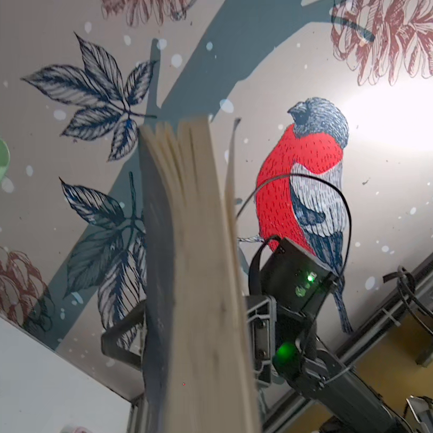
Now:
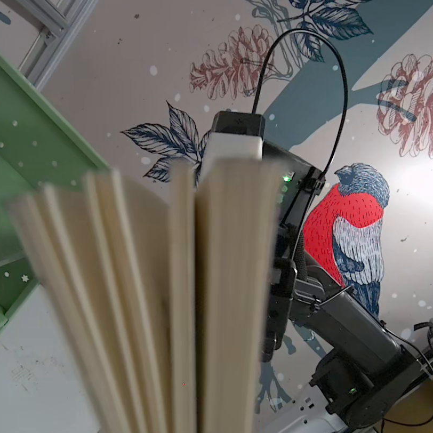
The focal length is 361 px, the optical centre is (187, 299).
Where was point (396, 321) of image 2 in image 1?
[361, 270]
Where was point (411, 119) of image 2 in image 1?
[369, 38]
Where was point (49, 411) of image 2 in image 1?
out of view
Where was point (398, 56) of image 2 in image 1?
out of view
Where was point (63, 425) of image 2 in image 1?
out of view
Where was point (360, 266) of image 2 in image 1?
[321, 217]
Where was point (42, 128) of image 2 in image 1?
out of view
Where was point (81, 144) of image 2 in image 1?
out of view
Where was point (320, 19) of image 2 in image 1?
out of view
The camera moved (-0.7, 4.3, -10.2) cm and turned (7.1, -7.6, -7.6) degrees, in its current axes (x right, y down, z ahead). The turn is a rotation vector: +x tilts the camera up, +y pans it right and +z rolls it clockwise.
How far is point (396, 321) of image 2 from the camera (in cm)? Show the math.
Match in image 1: (361, 270)
Lens distortion: small
Without the rotation = (361, 270) rotated by (-7.1, 7.6, 7.6) degrees = (424, 343)
Shift in x = 424 - 396 = 28 px
Pixels from centre = 424 - 187 = 237 px
Depth = (focal length × move right - pixels from centre × move ahead) / shift = (361 × (-0.7) - 237 × (-10.2)) / 28 = (-252.7 - (-2417.4)) / 28 = 2164.7 / 28 = 77.3 cm
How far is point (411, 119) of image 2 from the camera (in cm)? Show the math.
Match in image 1: (369, 38)
Lens distortion: small, but non-square pixels can throw off triangulation
Estimated depth ≈ 66.6 cm
